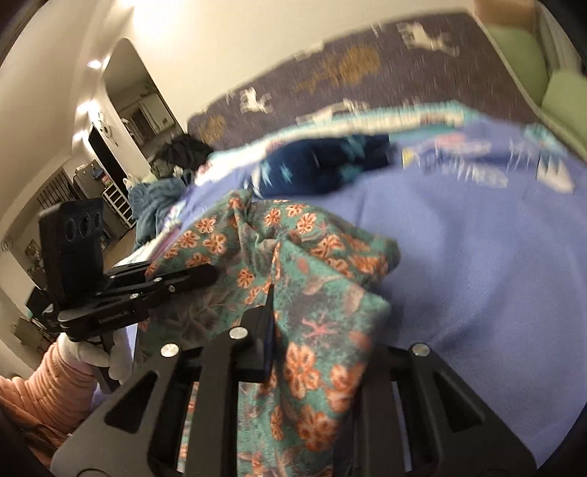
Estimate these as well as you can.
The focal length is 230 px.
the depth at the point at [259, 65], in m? 1.073 m, roughly.
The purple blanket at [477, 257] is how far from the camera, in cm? It's roughly 14.0 cm from the lens.
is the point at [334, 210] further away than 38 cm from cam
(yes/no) No.
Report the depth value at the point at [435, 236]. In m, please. Depth: 0.176 m.
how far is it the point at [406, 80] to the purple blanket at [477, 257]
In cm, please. Just about 86.8 cm.
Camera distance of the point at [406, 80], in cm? Estimated at 66.1 cm.
